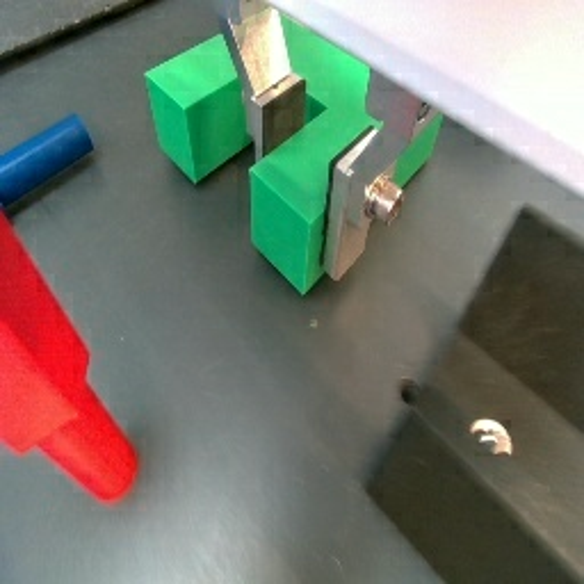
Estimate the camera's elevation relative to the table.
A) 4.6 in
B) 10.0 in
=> A)
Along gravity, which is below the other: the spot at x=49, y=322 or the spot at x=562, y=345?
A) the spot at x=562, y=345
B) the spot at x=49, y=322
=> A)
